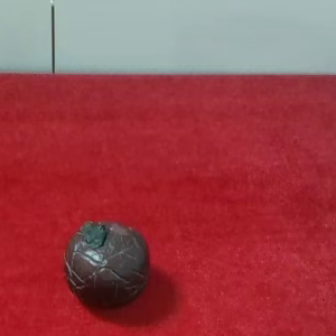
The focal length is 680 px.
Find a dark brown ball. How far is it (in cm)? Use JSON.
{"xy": [106, 263], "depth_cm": 43.5}
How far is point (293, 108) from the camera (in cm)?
63.5
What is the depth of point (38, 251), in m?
0.504
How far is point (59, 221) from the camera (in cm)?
52.6
